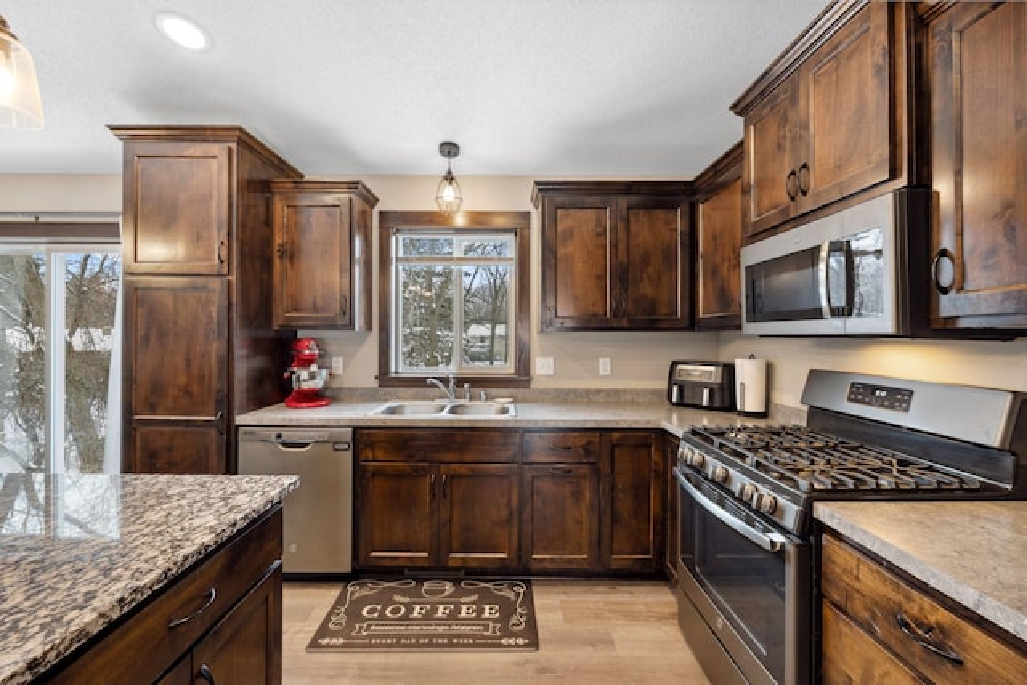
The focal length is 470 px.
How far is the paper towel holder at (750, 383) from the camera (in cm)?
253.3
